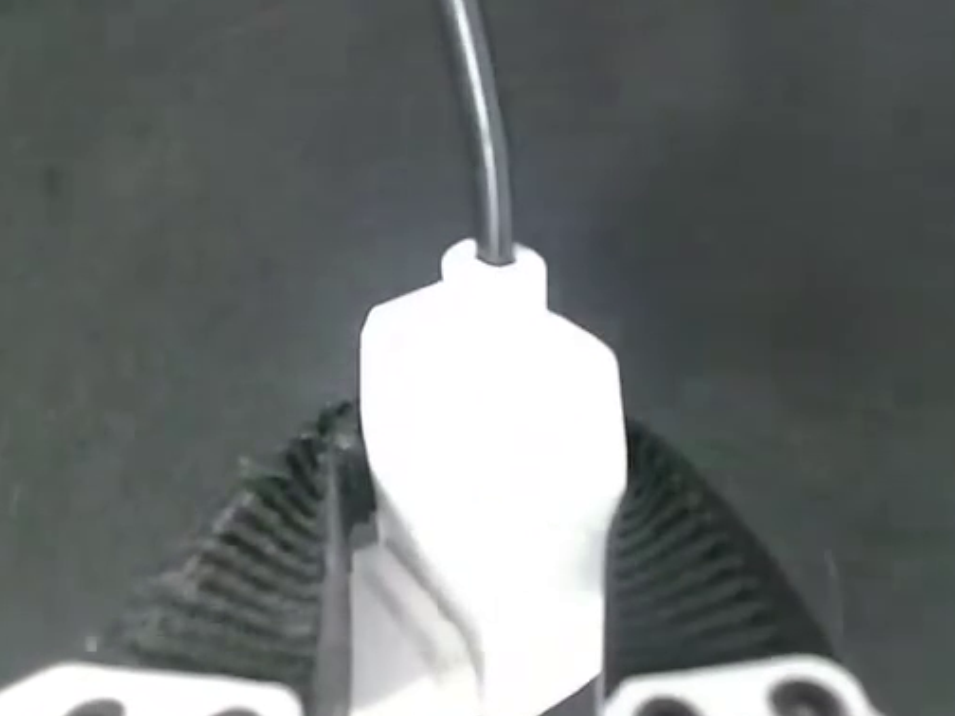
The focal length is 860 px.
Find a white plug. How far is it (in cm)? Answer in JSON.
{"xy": [510, 516], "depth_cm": 10.4}
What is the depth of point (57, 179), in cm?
15.4
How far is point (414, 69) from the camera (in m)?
0.144
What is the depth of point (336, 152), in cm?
15.0
